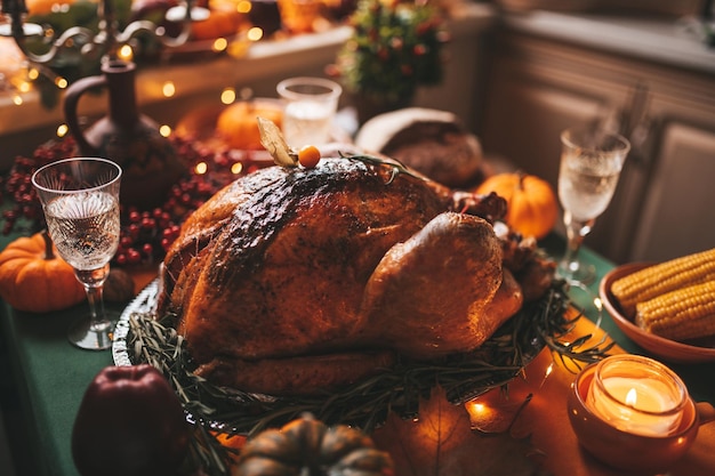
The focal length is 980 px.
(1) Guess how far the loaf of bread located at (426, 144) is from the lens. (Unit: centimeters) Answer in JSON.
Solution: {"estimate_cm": 133.5}
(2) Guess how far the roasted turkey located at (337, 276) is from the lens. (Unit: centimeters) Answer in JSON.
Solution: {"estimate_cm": 84.2}
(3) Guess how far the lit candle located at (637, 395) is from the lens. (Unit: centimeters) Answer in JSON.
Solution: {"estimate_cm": 81.8}
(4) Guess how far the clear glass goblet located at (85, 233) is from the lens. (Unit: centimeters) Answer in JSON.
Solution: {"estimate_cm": 88.3}
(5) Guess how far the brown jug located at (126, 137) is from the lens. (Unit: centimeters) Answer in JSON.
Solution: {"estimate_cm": 109.1}
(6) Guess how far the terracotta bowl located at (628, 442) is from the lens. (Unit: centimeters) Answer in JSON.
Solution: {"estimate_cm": 78.8}
